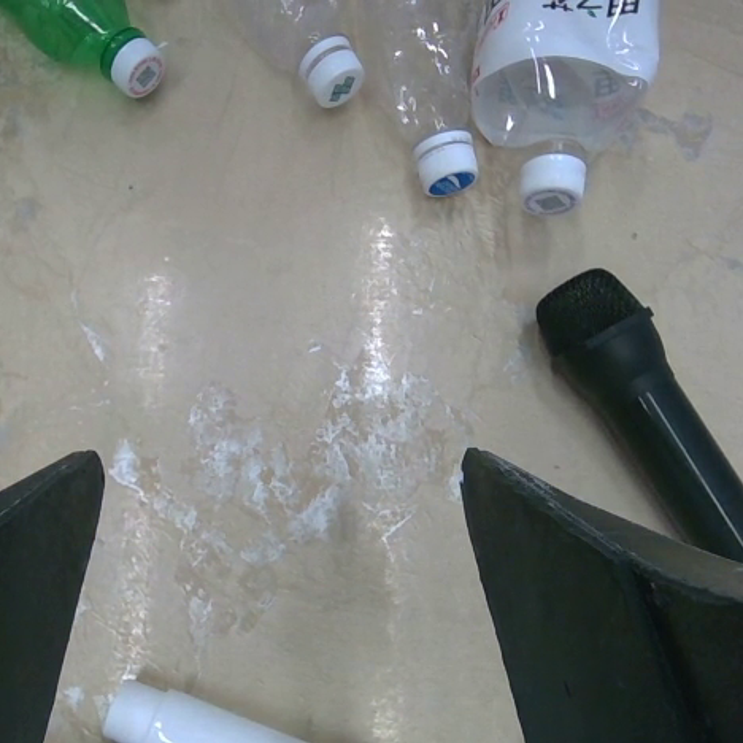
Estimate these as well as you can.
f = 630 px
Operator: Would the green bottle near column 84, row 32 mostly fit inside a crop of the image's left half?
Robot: yes
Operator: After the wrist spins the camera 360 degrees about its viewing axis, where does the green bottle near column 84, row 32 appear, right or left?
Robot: left
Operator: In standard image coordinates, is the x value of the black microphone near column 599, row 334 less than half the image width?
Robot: no
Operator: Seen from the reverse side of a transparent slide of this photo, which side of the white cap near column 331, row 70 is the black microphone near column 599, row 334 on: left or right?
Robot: left
